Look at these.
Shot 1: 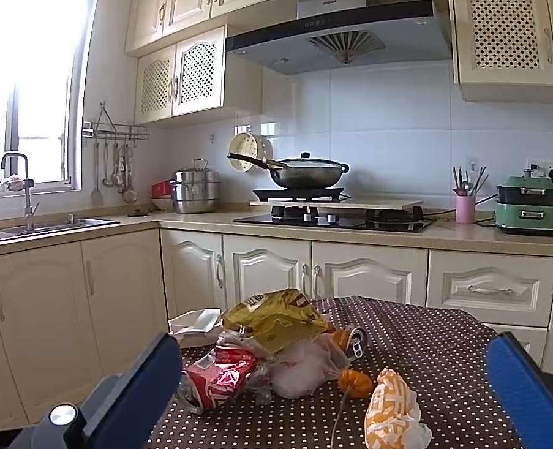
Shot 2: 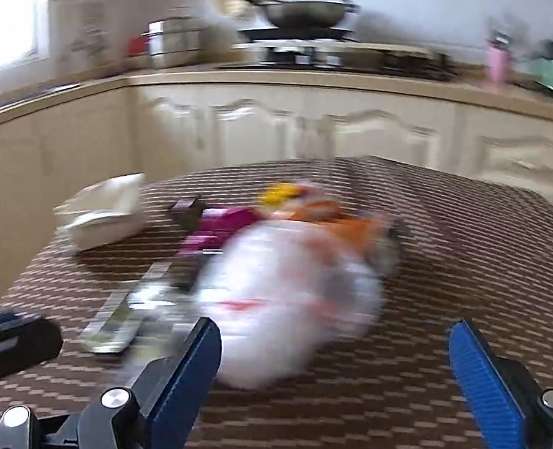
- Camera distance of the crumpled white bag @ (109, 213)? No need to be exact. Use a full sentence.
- The depth at the crumpled white bag @ (109, 213) is 32 centimeters.
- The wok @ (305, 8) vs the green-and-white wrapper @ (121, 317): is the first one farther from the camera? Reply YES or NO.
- YES
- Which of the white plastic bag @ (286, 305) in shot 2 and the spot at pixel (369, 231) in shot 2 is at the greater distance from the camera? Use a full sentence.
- Of the pair the white plastic bag @ (286, 305) in shot 2 and the spot at pixel (369, 231) in shot 2, the one farther out is the spot at pixel (369, 231) in shot 2.
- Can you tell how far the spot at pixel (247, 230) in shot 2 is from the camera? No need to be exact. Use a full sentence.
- From the lens, the spot at pixel (247, 230) in shot 2 is about 25 centimeters away.
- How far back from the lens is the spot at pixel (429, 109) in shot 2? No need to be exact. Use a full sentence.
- The camera sees the spot at pixel (429, 109) in shot 2 at a depth of 80 centimeters.
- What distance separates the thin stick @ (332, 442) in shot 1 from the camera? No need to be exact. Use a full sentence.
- The range from the camera to the thin stick @ (332, 442) in shot 1 is 32 centimeters.
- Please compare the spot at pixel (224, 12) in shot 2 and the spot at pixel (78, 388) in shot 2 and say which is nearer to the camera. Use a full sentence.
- Of the spot at pixel (78, 388) in shot 2 and the spot at pixel (224, 12) in shot 2, the one nearer the lens is the spot at pixel (78, 388) in shot 2.
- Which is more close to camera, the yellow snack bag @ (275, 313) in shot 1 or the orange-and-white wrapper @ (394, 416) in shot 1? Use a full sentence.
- From the camera's viewpoint, the closer of the yellow snack bag @ (275, 313) in shot 1 and the orange-and-white wrapper @ (394, 416) in shot 1 is the orange-and-white wrapper.
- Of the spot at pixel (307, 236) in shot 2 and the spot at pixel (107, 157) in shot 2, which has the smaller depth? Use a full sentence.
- Depth-wise, of the spot at pixel (307, 236) in shot 2 and the spot at pixel (107, 157) in shot 2, the nearer is the spot at pixel (307, 236) in shot 2.
